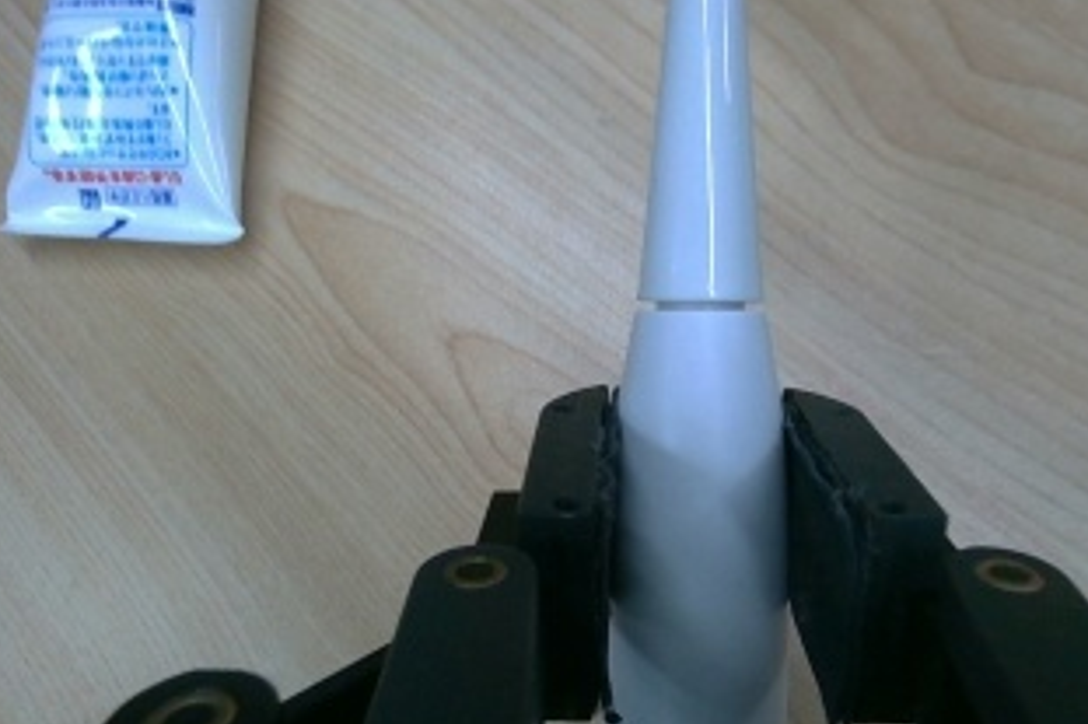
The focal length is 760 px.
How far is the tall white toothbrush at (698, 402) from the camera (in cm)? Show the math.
Actual size: about 1.9 cm
Edge pixels: (621, 400), (779, 405)
Size in the image = sqrt((779 - 621)^2 + (405 - 400)^2) = 158 px
Depth = focal length * actual size / size in the image = 760 * 1.9 / 158 = 9.1 cm
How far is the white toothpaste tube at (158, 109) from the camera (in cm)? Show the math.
Actual size: about 4.9 cm
Edge pixels: (30, 102), (246, 115)
Size in the image = sqrt((246 - 30)^2 + (115 - 102)^2) = 216 px
Depth = focal length * actual size / size in the image = 760 * 4.9 / 216 = 17.2 cm
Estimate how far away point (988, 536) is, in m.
0.142
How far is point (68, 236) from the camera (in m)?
0.176
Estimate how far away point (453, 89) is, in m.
0.179
